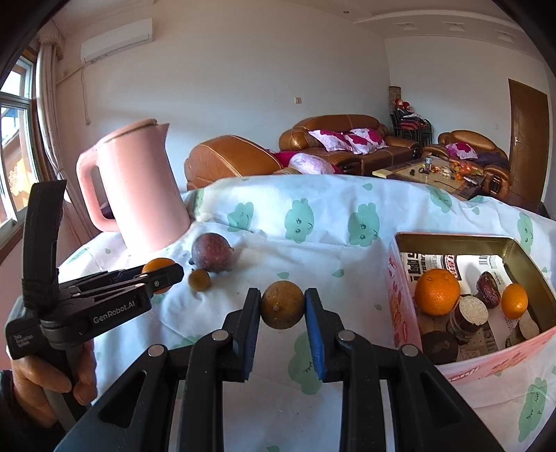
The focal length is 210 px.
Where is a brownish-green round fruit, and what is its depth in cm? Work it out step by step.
Pixel: (282, 303)
Edge pixels: (282, 280), (282, 329)
Size in the image = 329 - 280 = 49 px
True size ≈ 2.7 cm
Depth = focal length * true size / size in the image = 210 * 2.7 / 49 = 11.6 cm
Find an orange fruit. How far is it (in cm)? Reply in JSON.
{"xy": [437, 289], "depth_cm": 14.4}
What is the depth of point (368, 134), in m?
2.534
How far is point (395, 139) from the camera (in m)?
2.802
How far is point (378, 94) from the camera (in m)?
3.071
